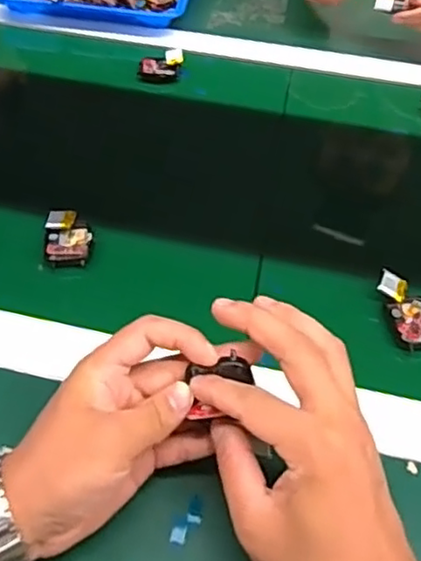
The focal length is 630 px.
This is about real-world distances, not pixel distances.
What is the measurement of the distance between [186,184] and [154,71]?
25.82 inches

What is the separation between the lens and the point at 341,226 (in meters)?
1.209

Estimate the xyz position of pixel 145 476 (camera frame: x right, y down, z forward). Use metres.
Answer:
(-0.037, 0.106, 0.386)

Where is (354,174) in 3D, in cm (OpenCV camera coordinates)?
(27.0, -20.3, 116.1)

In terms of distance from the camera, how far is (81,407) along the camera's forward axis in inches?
13.58

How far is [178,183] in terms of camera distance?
52.22 inches

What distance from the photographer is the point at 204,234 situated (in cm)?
133.6

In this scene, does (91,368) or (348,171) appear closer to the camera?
(91,368)

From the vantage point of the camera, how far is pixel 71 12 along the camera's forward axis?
70.7 centimetres

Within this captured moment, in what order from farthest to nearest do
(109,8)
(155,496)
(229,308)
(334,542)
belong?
(109,8)
(155,496)
(229,308)
(334,542)

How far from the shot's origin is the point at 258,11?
766 millimetres

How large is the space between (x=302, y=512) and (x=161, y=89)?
479mm

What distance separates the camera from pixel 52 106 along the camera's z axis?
1257 mm

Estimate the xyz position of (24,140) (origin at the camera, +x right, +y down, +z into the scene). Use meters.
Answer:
(-0.395, -0.297, 1.287)

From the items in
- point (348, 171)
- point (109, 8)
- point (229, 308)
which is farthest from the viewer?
point (348, 171)

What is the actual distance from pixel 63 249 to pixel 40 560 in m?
0.214

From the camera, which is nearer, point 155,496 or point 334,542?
point 334,542

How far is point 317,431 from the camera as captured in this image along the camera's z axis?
31.8 cm

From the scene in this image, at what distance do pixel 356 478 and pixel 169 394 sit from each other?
4.22 inches

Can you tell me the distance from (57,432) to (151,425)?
0.160 ft

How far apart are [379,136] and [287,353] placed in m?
0.878

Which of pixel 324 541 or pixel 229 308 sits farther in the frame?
pixel 229 308

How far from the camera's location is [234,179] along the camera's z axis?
49.96 inches
